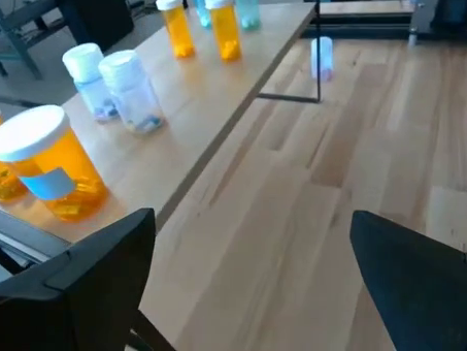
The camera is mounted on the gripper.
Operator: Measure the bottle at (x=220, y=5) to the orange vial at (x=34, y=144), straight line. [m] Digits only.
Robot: 0.215
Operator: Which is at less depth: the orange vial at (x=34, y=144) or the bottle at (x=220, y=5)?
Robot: orange vial
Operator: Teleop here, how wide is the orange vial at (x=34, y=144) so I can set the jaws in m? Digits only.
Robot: 0.040
